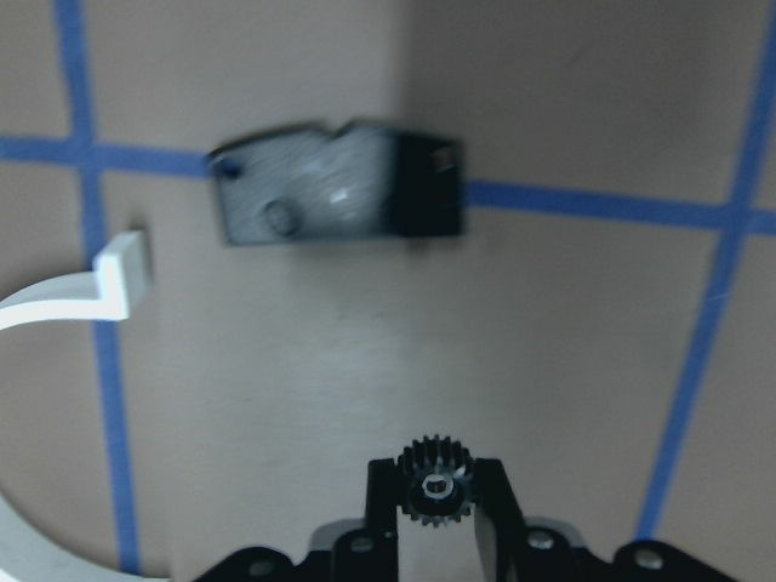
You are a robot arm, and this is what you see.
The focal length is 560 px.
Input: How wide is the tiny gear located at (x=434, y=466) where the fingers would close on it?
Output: 1.6 centimeters
